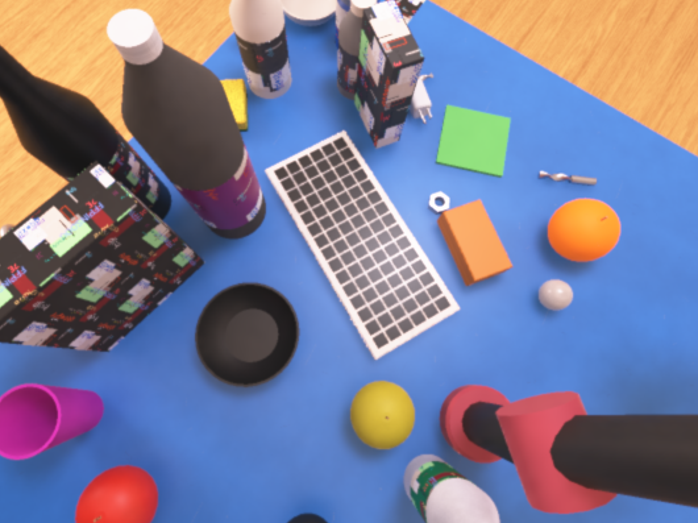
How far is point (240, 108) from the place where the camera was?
58.1 centimetres

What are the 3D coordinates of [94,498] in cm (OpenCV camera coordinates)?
(-26.0, 24.2, 40.5)

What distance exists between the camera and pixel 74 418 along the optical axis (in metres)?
0.421

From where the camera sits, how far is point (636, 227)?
590 millimetres

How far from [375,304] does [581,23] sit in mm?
2029

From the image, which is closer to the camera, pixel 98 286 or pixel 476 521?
pixel 476 521

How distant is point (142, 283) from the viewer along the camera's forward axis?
45.5 centimetres

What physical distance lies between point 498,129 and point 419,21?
22.6 cm

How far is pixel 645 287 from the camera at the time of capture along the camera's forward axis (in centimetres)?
56.7

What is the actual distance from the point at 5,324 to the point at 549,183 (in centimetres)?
65.8

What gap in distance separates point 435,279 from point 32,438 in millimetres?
497

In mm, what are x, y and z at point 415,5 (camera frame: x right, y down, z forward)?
(109, -416, 674)

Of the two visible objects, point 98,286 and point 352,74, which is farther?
point 352,74

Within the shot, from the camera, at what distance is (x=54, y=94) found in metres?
0.349

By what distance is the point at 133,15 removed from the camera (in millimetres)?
271

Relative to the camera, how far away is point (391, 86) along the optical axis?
474mm
